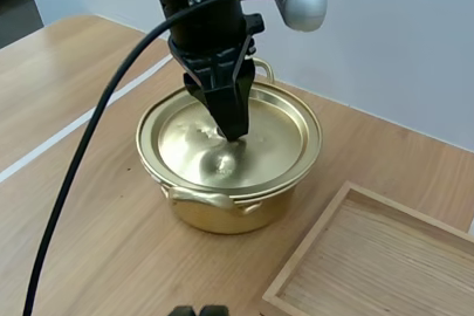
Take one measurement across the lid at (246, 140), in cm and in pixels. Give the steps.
Real span ≈ 16.5 cm
Opposite edges: (139, 151), (319, 134)
Span in pixels = √((319 − 139)² + (151 − 134)²) = 181 px
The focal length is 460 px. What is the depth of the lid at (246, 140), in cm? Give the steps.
Depth = focal length × real span ÷ span in pixels = 460 × 16.5 ÷ 181 = 41.9 cm
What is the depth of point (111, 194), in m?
0.465
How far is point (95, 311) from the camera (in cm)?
37.6
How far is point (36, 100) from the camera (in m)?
0.570
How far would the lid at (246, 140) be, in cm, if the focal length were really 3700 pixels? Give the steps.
Depth = focal length × real span ÷ span in pixels = 3700 × 16.5 ÷ 181 = 337.3 cm
